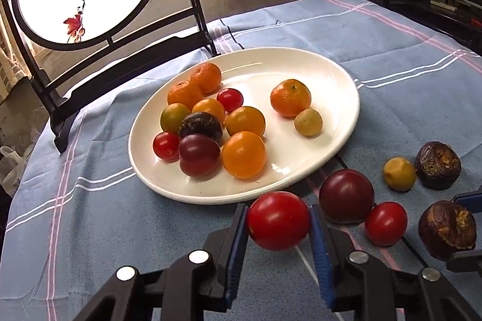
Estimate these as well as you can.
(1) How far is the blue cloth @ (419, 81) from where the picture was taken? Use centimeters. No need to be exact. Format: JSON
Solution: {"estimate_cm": 29}
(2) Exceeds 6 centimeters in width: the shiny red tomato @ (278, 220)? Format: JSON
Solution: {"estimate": false}
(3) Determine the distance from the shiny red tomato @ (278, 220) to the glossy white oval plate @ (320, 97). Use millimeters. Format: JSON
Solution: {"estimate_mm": 201}
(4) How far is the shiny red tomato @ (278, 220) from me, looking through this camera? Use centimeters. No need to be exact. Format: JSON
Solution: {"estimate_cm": 10}
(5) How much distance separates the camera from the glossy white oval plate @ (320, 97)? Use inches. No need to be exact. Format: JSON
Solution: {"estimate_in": 11}
